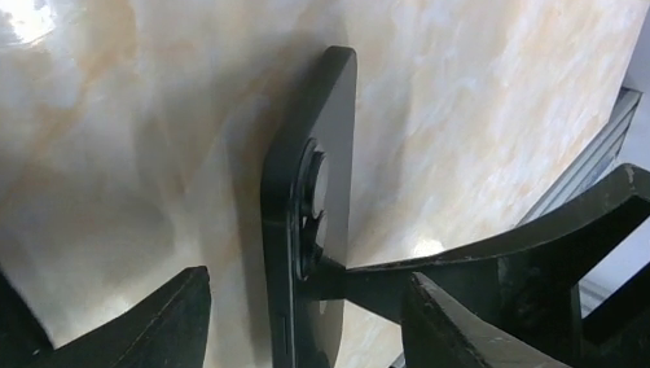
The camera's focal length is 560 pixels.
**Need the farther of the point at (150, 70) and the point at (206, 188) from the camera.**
point at (206, 188)

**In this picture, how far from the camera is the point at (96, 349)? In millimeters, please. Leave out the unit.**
88

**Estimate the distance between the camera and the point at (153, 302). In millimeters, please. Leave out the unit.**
113

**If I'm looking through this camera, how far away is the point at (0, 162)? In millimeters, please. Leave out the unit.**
108

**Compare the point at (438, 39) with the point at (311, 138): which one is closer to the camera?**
point at (311, 138)

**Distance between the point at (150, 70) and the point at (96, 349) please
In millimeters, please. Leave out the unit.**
65

